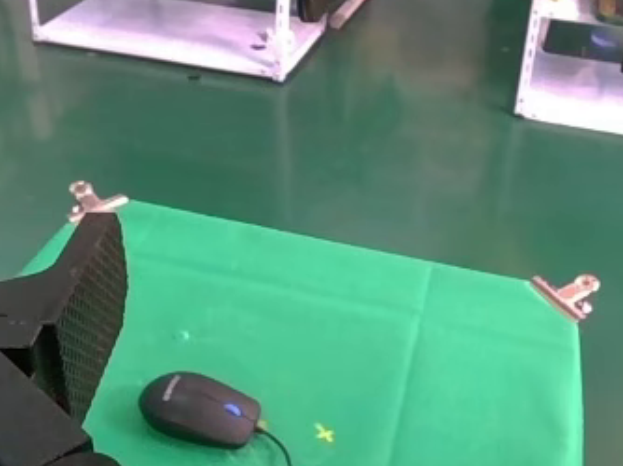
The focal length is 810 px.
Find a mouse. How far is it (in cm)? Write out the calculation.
Location: (194, 409)
Edge pixels: (144, 391), (253, 428)
Span in the image = √((253 - 144)² + (428 - 391)²) = 115 px
Real span ≈ 9.9 cm
Distance from the camera = focal length × real span / span in the image = 810 × 9.9 / 115 = 69.7 cm
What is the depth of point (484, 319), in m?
0.832
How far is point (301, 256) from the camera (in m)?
0.901
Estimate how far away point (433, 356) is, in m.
0.785
